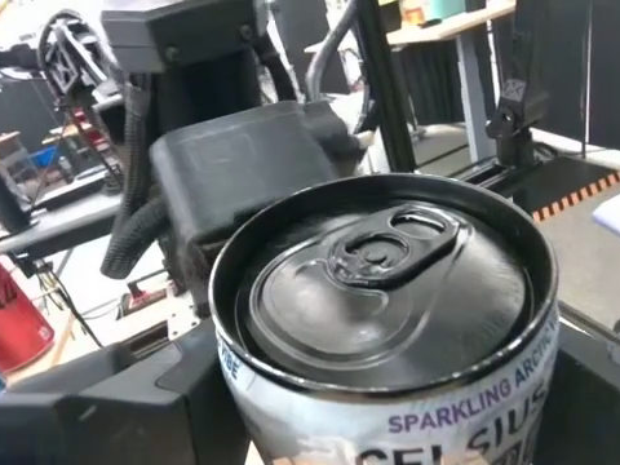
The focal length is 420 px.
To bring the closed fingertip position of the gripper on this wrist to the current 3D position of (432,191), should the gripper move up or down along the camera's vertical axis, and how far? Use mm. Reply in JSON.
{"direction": "up", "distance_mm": 29}

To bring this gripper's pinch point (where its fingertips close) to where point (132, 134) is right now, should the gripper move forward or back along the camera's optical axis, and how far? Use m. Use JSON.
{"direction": "forward", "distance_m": 0.066}

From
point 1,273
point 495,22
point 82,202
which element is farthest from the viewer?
point 495,22

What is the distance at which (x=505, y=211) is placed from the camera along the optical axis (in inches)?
3.07

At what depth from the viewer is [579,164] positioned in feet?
7.676

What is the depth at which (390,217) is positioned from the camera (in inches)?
3.29

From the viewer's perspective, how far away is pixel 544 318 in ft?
0.193

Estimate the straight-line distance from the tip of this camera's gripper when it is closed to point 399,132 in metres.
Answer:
0.575

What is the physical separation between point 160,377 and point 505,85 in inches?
30.72

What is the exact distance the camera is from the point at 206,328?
8.3cm

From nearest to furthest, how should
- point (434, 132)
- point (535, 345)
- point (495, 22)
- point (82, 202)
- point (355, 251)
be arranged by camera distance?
1. point (535, 345)
2. point (355, 251)
3. point (82, 202)
4. point (495, 22)
5. point (434, 132)

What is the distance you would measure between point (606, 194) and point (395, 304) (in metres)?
2.514

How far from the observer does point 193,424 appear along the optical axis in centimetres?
6.1

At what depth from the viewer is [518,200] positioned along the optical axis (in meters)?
0.754

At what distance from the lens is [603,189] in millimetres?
2075

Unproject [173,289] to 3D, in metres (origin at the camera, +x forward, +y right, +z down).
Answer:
(0.776, -0.245, 0.104)

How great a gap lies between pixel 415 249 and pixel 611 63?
275.8 centimetres

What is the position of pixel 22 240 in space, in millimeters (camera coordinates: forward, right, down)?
(964, -632, 19)

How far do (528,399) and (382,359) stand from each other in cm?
2.3

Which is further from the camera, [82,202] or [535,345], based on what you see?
[82,202]

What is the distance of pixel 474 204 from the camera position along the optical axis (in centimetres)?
8.3

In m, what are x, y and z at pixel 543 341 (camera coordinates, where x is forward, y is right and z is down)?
(0.059, 0.034, 0.016)

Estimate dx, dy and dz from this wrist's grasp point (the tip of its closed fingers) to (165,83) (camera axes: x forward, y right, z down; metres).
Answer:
(0.049, -0.071, -0.075)

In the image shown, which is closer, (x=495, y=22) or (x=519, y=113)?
(x=519, y=113)

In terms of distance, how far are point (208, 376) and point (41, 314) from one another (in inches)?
20.18

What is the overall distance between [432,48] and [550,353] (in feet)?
10.606

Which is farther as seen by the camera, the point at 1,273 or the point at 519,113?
the point at 519,113
